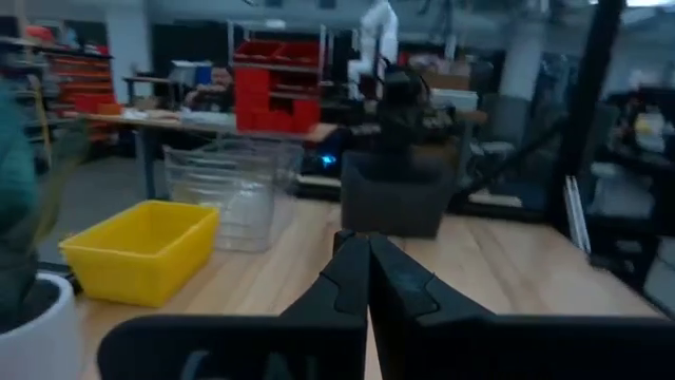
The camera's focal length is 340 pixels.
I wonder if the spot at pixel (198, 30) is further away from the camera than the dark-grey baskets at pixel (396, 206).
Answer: Yes.
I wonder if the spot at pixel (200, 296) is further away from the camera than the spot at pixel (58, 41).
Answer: No.
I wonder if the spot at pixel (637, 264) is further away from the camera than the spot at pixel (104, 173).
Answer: No.
